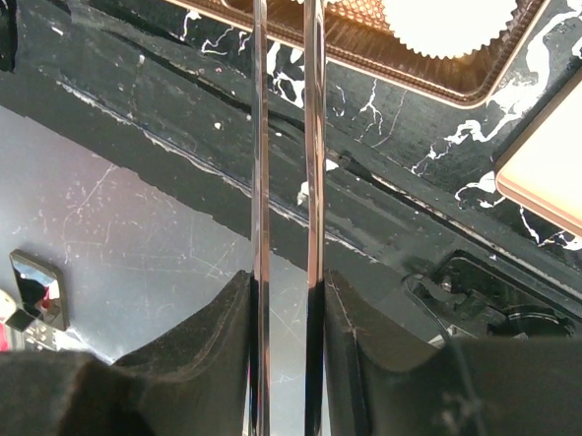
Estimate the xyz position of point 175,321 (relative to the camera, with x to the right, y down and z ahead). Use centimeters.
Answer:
(-14.6, 13.1, 54.1)

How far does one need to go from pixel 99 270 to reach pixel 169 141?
239mm

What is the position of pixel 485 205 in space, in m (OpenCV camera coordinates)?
(0.145, -0.010, 0.317)

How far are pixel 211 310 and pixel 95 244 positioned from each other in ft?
1.465

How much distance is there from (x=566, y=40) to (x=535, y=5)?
62mm

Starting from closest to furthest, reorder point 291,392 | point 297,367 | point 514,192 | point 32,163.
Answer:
point 514,192 < point 32,163 < point 297,367 < point 291,392

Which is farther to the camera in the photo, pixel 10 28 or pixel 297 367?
pixel 297 367

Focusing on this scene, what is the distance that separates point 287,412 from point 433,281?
32.6 centimetres

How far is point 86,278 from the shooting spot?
1.793ft

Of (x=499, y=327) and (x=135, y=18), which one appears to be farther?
(x=499, y=327)

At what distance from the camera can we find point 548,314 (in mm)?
341

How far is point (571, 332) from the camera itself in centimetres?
34.6

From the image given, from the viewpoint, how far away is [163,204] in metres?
0.422

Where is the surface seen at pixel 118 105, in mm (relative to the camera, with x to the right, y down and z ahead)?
(-150, -97, 371)

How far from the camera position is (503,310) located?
0.357 m

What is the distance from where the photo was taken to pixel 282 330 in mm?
479

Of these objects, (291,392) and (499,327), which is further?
(291,392)

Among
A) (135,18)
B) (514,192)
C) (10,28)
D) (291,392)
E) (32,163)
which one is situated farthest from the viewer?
(291,392)

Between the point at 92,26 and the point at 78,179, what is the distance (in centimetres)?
16.5

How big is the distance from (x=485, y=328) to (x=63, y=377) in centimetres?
40.1

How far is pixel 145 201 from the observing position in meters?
0.428

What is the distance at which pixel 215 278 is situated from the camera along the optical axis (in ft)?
1.525

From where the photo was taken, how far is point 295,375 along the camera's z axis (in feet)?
1.714
